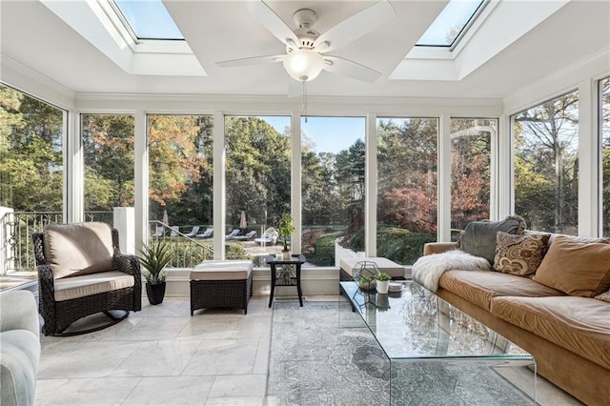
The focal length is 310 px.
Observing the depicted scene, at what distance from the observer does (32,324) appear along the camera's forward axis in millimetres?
1379

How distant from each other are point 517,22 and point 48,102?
16.2ft

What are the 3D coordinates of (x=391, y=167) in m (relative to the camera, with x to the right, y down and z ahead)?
(1.21, -0.50, 4.38)

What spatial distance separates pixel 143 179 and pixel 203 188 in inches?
30.5

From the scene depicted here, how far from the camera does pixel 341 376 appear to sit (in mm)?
2148

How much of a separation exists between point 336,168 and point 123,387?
10.9 ft

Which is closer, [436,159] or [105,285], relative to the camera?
[105,285]

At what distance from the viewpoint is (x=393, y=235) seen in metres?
4.39

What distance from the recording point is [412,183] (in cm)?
442

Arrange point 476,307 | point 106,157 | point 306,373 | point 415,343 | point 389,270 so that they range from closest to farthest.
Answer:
point 415,343
point 306,373
point 476,307
point 389,270
point 106,157

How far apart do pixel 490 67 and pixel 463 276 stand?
7.07ft

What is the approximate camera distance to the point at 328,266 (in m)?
4.35

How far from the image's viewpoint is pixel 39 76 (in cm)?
343

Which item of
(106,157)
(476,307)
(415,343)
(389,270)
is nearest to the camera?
(415,343)

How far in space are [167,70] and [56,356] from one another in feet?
9.54

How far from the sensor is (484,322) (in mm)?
2604

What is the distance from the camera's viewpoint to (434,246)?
3855 millimetres

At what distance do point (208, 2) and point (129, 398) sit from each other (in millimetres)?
2717

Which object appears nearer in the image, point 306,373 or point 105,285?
point 306,373

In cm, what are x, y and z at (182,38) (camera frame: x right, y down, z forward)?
(-132, -178, 338)

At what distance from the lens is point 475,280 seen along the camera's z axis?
282cm

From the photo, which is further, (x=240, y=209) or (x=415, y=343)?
(x=240, y=209)

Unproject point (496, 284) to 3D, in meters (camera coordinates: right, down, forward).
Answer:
(1.64, 0.70, 2.67)
